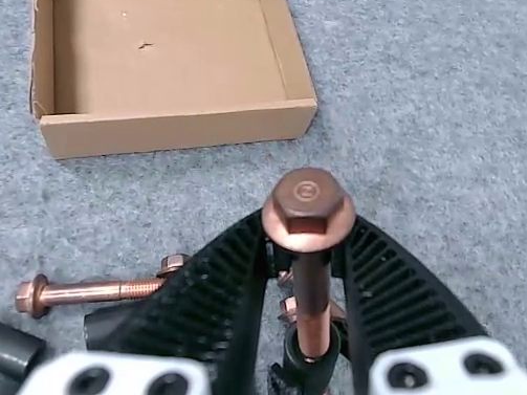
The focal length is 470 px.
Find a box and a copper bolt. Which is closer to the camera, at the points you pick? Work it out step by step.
Box: at (158, 39), depth: about 36.0 cm
Copper bolt: at (306, 249), depth: about 11.3 cm
Comparison: 11.3 < 36.0
Closer to the camera: copper bolt
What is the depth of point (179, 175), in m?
0.305
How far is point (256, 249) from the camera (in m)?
0.110
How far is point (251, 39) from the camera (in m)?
0.381
